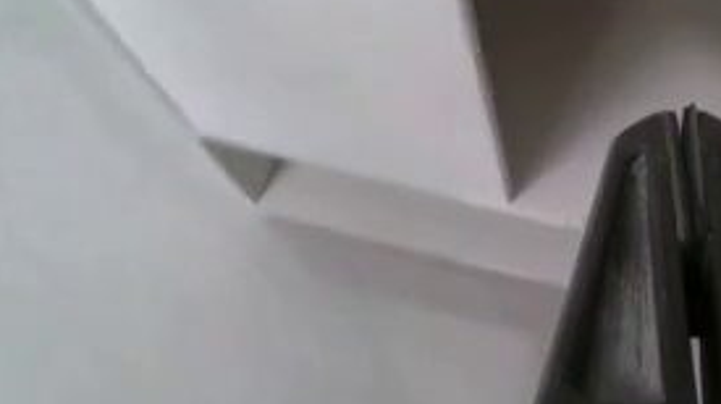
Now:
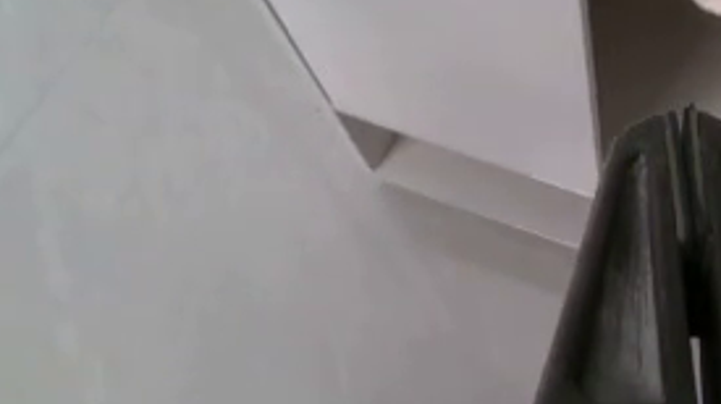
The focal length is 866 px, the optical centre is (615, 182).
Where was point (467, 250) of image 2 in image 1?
[370, 281]
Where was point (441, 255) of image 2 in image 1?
[341, 290]
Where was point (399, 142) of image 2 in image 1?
[283, 168]
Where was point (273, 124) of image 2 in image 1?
[137, 160]
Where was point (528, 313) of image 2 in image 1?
[444, 345]
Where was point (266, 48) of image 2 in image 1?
[123, 76]
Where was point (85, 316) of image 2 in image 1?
out of view
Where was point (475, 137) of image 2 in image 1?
[360, 151]
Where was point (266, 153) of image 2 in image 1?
[130, 193]
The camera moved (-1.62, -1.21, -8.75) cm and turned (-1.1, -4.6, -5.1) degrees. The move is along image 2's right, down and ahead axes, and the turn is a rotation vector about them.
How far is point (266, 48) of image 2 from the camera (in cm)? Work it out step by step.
Same point in image 1: (123, 76)
Lens distortion: small
Without the rotation = (123, 76) rotated by (1.1, 4.6, 5.1) degrees = (221, 25)
Disparity in x = 221 − 266 = -45 px
Pixels from centre = 221 − 615 = -394 px
Depth = (focal length × move right − pixels from centre × move ahead) ÷ disparity = (866 × (-1.62) − (-394) × (-8.75)) ÷ (-45) = (-1402.92 − 3447.5) ÷ (-45) = -4850.42 ÷ (-45) = 107.8 cm
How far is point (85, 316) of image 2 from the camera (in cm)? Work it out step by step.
Same point in image 1: out of view, so can't triangulate
Depth ≈ 94.5 cm
